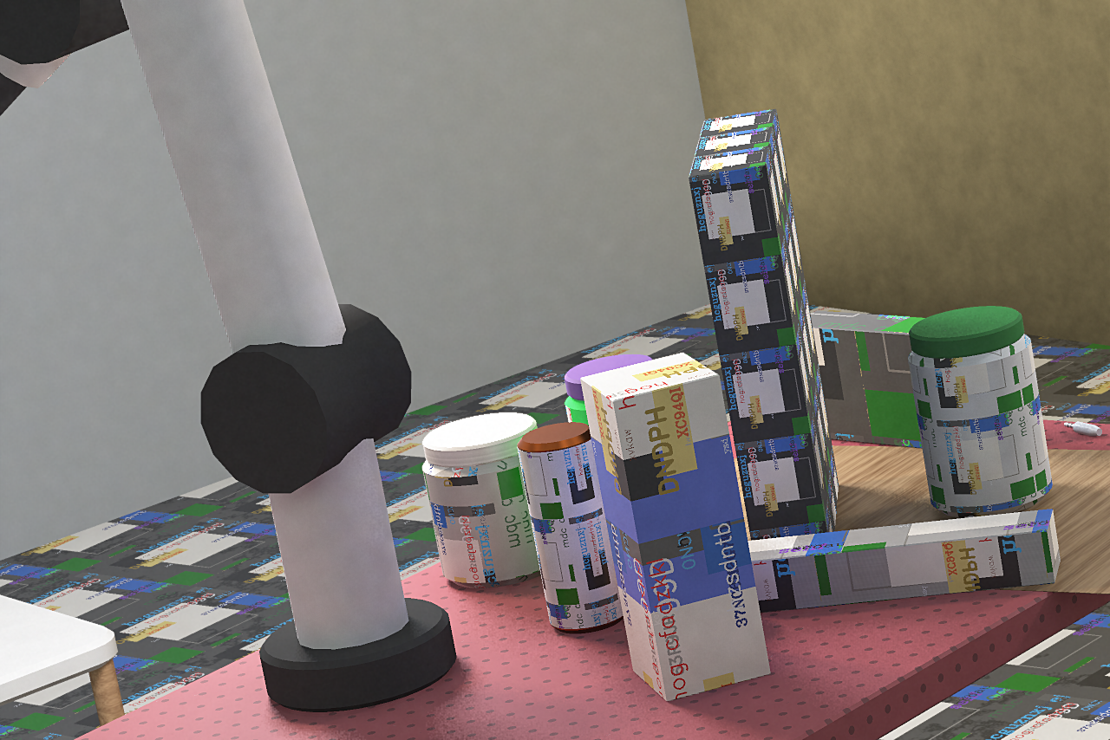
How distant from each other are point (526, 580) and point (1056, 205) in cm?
366.2

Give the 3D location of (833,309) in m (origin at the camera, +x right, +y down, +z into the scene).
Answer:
(0.479, -0.104, 6.869)

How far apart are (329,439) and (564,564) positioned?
0.660ft

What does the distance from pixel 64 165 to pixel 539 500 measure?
3725 mm

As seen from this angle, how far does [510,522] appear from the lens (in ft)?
9.119

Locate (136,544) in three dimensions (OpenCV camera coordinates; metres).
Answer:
(-0.651, 0.272, 6.221)

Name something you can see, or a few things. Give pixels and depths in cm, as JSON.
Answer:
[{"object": "jar", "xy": [979, 412], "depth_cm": 272.6}]

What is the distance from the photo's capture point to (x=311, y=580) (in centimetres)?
260.4

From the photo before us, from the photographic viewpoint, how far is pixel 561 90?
6824 mm

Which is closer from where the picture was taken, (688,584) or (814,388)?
(688,584)

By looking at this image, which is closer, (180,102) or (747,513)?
(180,102)

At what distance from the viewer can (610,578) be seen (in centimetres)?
266.0

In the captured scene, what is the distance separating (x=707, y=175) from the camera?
8.688 feet

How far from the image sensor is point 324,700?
259.5cm

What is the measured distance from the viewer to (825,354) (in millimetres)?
2980

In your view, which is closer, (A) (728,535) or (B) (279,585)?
(A) (728,535)

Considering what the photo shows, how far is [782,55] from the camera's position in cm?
679.0

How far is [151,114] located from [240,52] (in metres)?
3.841
